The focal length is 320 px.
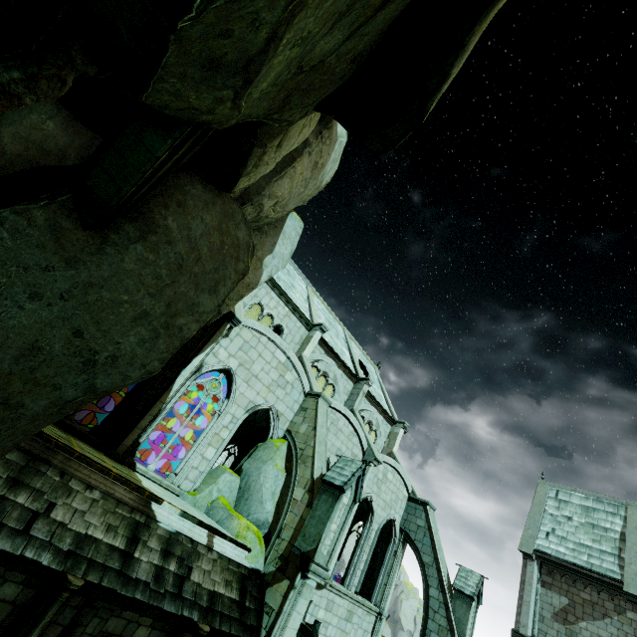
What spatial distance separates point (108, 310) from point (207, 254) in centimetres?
199

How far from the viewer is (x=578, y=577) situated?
59.2ft

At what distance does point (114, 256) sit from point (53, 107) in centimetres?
204

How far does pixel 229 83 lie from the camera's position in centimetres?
263

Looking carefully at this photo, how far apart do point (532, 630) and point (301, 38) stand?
27.3m

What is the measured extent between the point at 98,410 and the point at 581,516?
80674 mm

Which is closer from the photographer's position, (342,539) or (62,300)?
(62,300)

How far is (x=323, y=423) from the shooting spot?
14609 millimetres

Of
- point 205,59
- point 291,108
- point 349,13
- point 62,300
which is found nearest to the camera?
point 205,59

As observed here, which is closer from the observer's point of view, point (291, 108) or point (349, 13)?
point (349, 13)

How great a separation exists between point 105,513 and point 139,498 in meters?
0.95

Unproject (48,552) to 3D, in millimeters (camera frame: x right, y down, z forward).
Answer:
(-5462, 4738, 6438)

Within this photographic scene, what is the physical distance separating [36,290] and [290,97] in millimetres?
4031

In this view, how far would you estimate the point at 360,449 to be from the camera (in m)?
18.7

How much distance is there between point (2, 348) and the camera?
4.19 m

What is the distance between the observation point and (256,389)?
47.0 ft

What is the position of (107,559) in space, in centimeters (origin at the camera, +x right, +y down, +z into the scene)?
(-477, 547, 722)

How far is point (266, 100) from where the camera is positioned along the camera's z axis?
11.5ft

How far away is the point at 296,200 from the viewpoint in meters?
10.4

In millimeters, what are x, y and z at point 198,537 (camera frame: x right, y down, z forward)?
(-3504, 6412, 9305)

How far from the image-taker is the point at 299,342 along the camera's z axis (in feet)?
67.3

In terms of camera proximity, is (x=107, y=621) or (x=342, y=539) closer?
(x=107, y=621)

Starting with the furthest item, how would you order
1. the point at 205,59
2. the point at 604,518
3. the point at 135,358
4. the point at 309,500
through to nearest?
the point at 604,518
the point at 309,500
the point at 135,358
the point at 205,59
